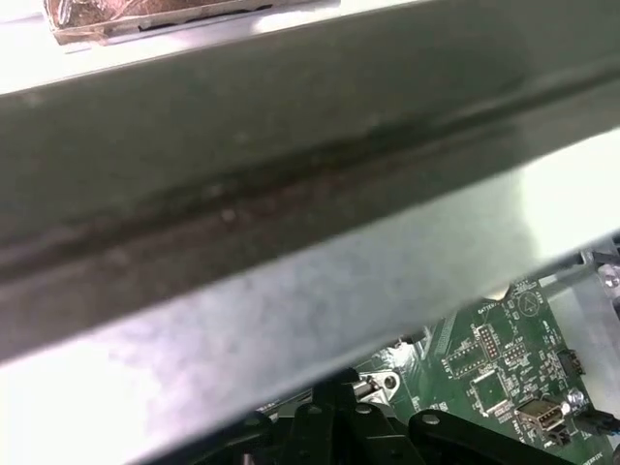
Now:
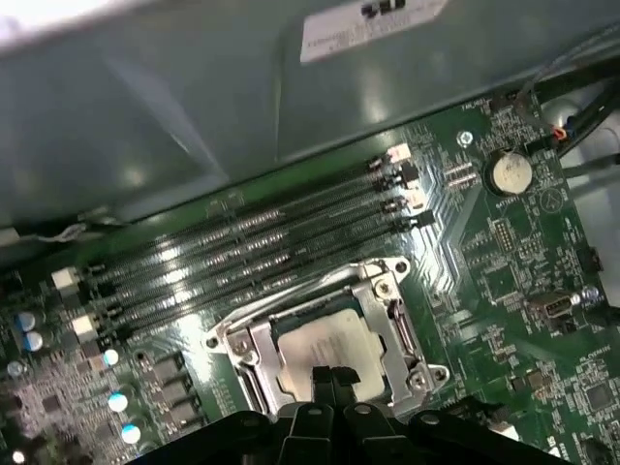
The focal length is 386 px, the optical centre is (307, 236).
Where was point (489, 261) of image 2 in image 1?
[477, 369]
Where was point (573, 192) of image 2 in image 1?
[544, 292]
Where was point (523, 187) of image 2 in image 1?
[503, 294]
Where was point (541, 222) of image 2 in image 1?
[521, 326]
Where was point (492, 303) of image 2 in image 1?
[484, 415]
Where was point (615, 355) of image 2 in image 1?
[607, 461]
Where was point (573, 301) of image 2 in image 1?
[564, 411]
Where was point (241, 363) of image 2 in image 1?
out of view
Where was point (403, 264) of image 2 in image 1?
[392, 379]
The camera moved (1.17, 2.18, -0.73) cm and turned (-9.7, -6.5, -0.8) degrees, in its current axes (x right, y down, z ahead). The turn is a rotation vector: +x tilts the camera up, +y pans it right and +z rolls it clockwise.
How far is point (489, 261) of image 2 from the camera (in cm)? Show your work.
Match in image 1: (477, 369)
Lens distortion: small
Without the rotation = (477, 369) rotated by (9.7, 6.5, 0.8) degrees = (522, 307)
Shift in y = 307 - 261 = 46 px
Pixels from centre = 307 - 236 = 71 px
Depth = (focal length * move down - pixels from centre * move ahead) / shift = (386 * 2.18 - 71 * (-0.73)) / 46 = (841.48 - (-51.83)) / 46 = 893.31 / 46 = 19.4 cm
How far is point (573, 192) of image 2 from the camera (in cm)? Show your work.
Match in image 1: (544, 292)
Lens distortion: small
Without the rotation = (544, 292) rotated by (9.7, 6.5, 0.8) degrees = (605, 232)
Shift in y = 232 - 192 = 40 px
Pixels from centre = 232 - 236 = -4 px
Depth = (focal length * move down - pixels from centre * move ahead) / shift = (386 * 2.18 - (-4) * (-0.73)) / 40 = (841.48 - 2.92) / 40 = 838.56 / 40 = 21.0 cm
